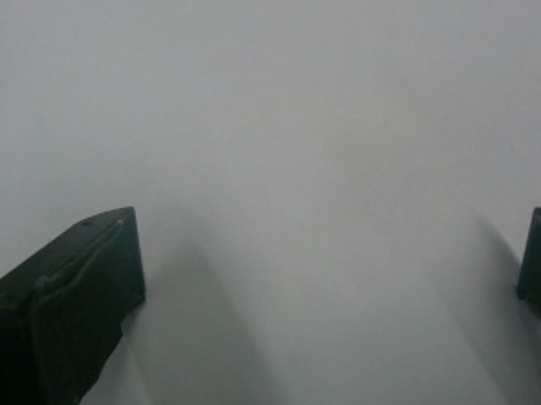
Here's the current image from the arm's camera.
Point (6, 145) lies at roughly 0.127m from the camera.
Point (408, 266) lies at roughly 0.103m from the camera.
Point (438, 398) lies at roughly 0.091m from the camera.
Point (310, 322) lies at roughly 0.100m from the camera.
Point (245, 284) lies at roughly 0.105m from the camera.
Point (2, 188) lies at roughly 0.120m from the camera.
